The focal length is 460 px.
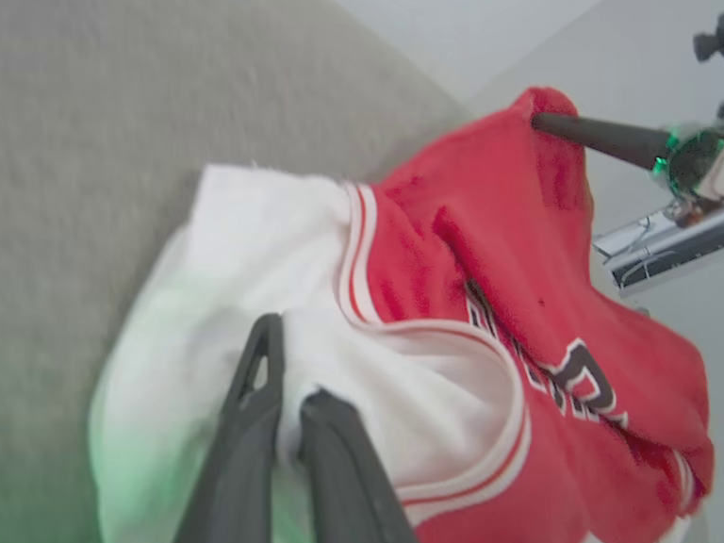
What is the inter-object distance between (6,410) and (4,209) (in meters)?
0.04

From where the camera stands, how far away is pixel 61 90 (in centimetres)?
9.6

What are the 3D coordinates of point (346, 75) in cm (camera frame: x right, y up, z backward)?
(-0.7, 8.6, -20.4)

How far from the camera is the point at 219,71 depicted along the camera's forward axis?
0.461 ft

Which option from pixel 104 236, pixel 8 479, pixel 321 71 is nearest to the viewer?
pixel 8 479

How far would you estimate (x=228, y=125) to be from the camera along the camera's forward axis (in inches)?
5.29

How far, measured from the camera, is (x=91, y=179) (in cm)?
9.5

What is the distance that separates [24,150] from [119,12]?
57 mm

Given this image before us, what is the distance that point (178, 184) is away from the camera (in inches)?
4.43

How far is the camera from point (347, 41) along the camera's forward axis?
22.1 cm

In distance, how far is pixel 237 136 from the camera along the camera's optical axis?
13.5 cm

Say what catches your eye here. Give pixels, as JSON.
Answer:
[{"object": "garment", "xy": [515, 242]}]

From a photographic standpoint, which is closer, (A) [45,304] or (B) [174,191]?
(A) [45,304]

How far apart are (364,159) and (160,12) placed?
3.57 inches

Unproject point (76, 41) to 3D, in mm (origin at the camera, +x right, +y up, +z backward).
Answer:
(-71, 58, -104)

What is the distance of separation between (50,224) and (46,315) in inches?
0.74

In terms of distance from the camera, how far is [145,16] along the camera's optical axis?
125 millimetres

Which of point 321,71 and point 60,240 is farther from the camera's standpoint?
point 321,71
